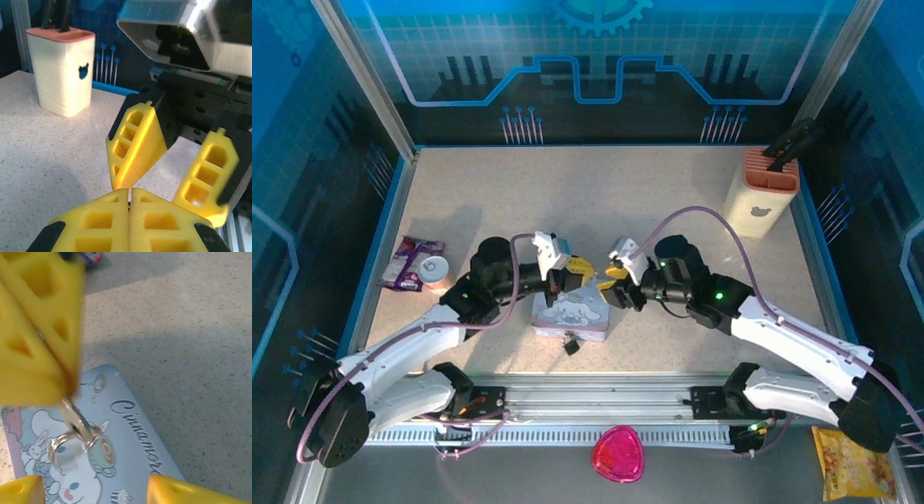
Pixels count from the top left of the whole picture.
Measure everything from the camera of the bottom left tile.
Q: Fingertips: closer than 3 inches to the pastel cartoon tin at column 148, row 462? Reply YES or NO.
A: NO
